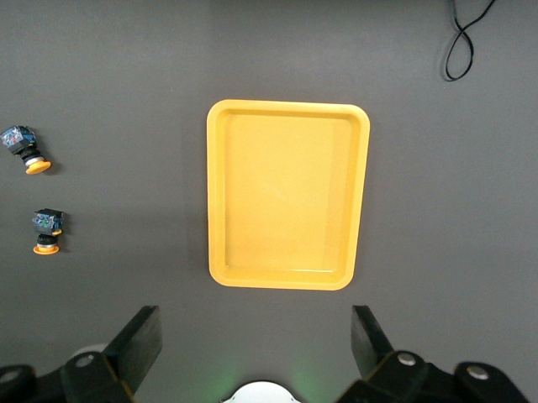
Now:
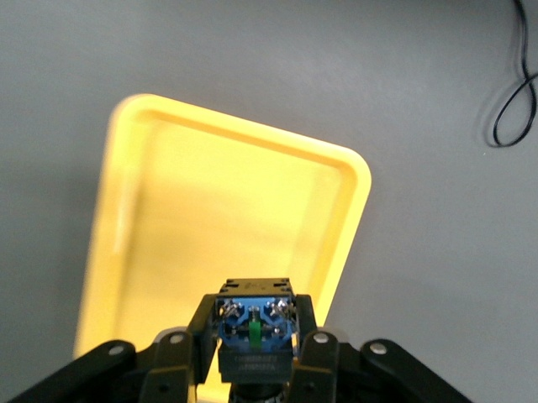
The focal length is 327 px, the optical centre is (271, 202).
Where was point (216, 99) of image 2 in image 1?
[261, 93]
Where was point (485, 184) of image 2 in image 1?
[450, 107]
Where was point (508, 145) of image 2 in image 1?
[459, 78]
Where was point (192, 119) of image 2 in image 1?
[251, 109]
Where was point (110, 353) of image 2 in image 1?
on the gripper
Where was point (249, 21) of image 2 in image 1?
[272, 40]
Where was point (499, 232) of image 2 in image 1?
[468, 138]
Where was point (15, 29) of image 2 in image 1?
[138, 81]
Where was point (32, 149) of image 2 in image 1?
[158, 150]
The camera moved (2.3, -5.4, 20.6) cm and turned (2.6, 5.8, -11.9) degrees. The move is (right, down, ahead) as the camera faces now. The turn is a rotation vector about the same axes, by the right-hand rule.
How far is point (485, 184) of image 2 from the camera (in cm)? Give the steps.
Match in image 1: (450, 107)
Lens distortion: small
Without the rotation = (450, 107) rotated by (-2.6, -5.8, 11.9) degrees = (421, 160)
Shift in x = 421 - 485 = -64 px
Pixels from centre = 421 - 271 = 150 px
Depth = (focal length · move right - pixels from centre · move ahead) / shift = (327 · 2.3 - 150 · 20.6) / (-64) = (752.1 - 3090) / (-64) = -2337.9 / (-64) = 36.5 cm
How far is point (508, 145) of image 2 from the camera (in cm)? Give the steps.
Match in image 1: (459, 78)
Lens distortion: small
Without the rotation = (459, 78) rotated by (-2.6, -5.8, 11.9) degrees = (434, 136)
Shift in x = 434 - 508 = -74 px
Pixels from centre = 434 - 271 = 163 px
Depth = (focal length · move right - pixels from centre · move ahead) / shift = (327 · 2.3 - 163 · 20.6) / (-74) = (752.1 - 3357.8) / (-74) = -2605.7 / (-74) = 35.2 cm
